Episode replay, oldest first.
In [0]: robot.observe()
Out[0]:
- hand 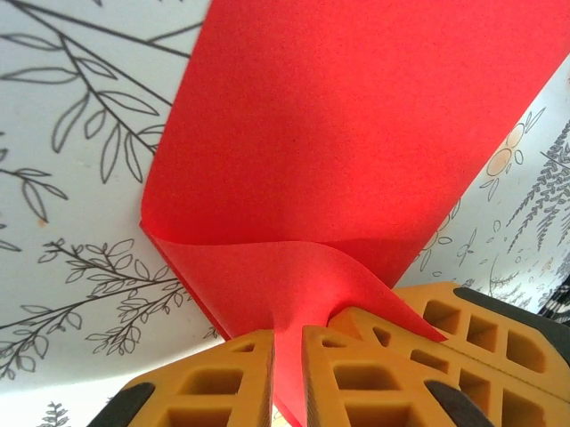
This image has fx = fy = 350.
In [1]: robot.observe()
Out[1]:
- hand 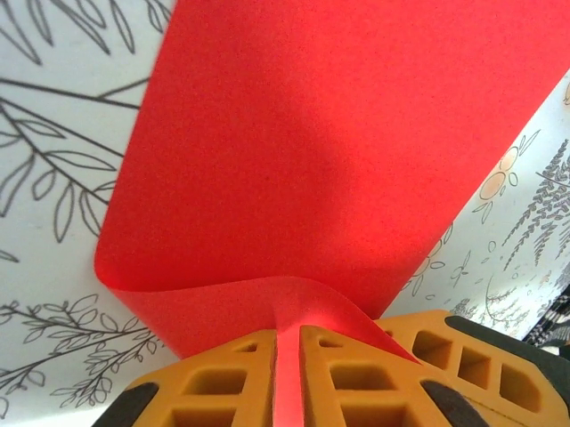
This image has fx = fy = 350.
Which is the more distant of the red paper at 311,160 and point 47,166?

the red paper at 311,160

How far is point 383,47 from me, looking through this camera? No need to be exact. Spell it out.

seven centimetres

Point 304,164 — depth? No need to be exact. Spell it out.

seven centimetres

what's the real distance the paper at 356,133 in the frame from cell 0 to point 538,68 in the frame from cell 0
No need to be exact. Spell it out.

seven centimetres

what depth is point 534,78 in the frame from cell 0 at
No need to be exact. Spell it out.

eleven centimetres

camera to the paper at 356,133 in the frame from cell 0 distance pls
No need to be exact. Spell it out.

eight centimetres

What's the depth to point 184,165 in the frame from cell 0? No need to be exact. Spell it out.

six centimetres

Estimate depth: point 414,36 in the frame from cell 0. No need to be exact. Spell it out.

eight centimetres

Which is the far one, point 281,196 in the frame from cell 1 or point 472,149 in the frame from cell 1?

point 472,149 in the frame from cell 1

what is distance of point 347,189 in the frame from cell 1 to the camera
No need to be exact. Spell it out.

eight centimetres

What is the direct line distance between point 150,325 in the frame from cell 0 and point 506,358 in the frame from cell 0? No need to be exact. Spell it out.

nine centimetres

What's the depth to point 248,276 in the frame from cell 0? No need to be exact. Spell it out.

eight centimetres

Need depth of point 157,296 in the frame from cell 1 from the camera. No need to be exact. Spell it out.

seven centimetres

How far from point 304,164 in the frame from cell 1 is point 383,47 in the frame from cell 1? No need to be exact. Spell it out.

three centimetres

